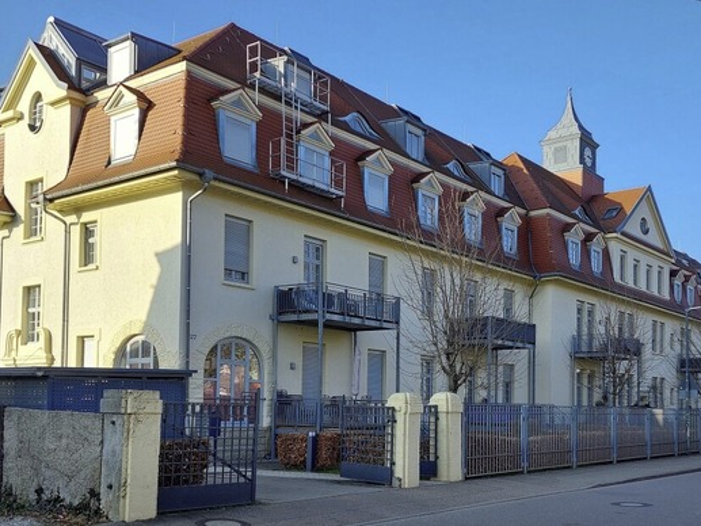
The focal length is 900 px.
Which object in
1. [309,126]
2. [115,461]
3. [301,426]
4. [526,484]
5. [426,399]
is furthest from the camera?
[426,399]

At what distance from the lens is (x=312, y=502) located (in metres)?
14.0

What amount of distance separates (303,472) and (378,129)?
1679cm

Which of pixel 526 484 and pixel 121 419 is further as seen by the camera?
pixel 526 484

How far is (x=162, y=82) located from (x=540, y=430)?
12865 mm

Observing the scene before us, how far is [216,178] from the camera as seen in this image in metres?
22.0

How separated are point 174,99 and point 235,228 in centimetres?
368

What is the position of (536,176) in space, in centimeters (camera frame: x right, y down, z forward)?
(888, -412, 4315)

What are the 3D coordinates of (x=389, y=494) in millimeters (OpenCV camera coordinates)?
(669, 3933, 15330)

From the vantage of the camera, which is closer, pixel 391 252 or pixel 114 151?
pixel 114 151

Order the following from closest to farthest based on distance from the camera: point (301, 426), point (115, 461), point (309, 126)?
point (115, 461), point (301, 426), point (309, 126)

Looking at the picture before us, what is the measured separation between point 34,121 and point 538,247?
20.7 metres

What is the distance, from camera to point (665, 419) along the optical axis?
27610 millimetres

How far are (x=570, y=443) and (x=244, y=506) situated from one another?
11107 mm

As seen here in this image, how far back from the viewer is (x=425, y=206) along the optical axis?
3099 centimetres

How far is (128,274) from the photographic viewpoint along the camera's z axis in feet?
76.5

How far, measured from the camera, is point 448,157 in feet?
119

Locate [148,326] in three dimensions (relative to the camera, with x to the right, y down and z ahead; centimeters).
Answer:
(-509, 159, 2261)

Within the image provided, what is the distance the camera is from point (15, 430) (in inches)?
494

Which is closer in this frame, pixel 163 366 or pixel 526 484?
pixel 526 484

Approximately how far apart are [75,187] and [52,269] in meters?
2.94

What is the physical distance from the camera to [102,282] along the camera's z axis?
23995 millimetres

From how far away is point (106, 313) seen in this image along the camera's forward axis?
23685mm
